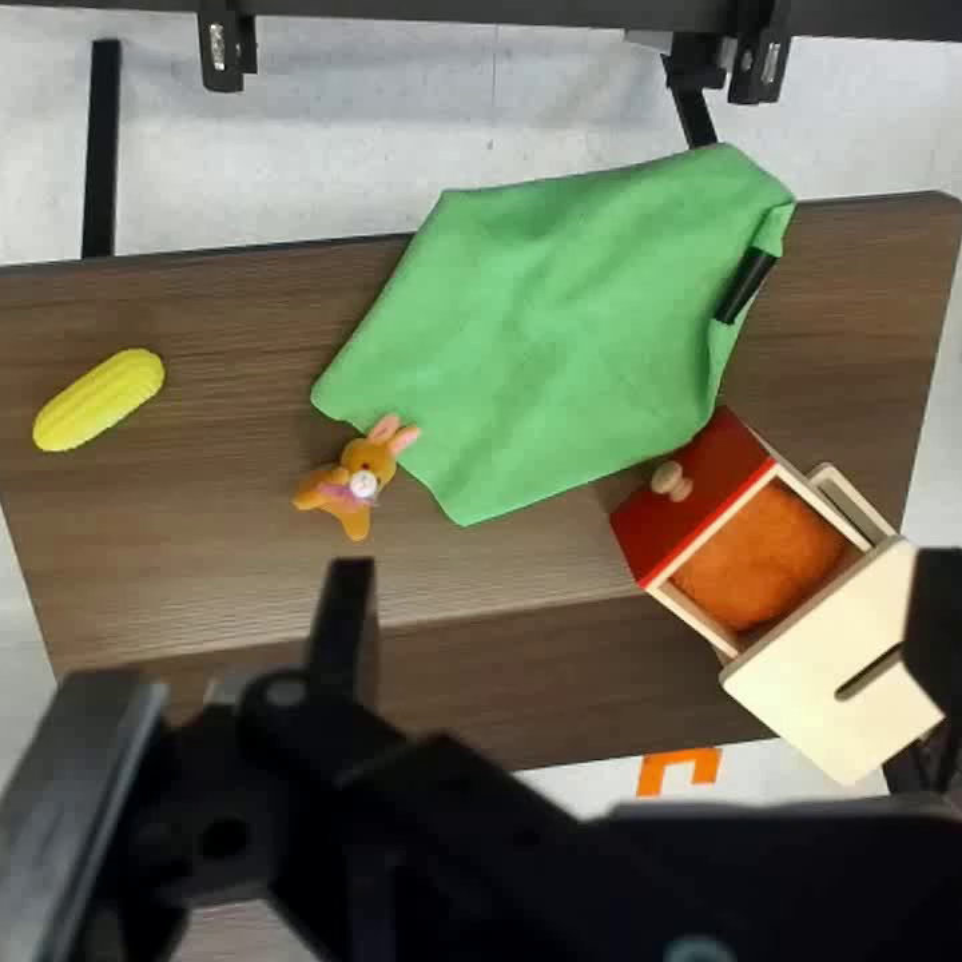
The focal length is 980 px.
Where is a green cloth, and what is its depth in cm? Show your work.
Position in the image: (537, 345)
Edge pixels: (441, 505), (678, 154)
Size in pixels = sqrt((678 - 441)^2 + (505 - 154)^2) = 424 px
Physical size ≈ 26.5 cm
Distance from the camera = focal length * physical size / size in pixels = 980 * 26.5 / 424 = 61.2 cm
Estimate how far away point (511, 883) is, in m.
0.078
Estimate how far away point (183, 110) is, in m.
1.151
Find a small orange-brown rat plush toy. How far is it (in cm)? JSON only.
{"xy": [341, 489], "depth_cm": 63.0}
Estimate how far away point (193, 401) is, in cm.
61.6
